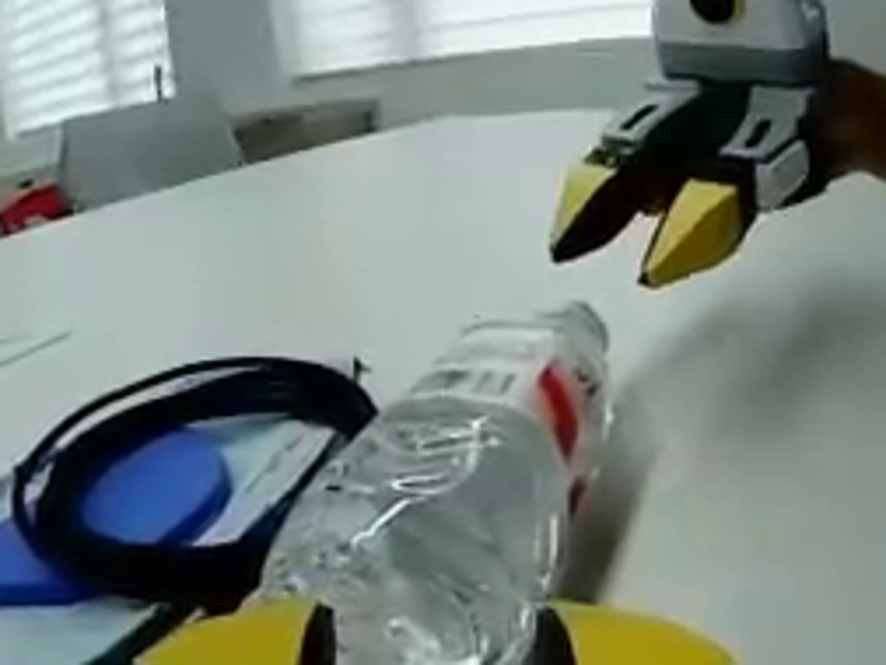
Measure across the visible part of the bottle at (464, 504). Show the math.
True span: about 5.8 cm
Edges: (377, 417), (548, 588)
Span in the image = sqrt((548 - 377)^2 + (588 - 417)^2) = 242 px
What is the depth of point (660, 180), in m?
0.317
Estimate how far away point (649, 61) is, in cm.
216.1
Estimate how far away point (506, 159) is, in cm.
98.8
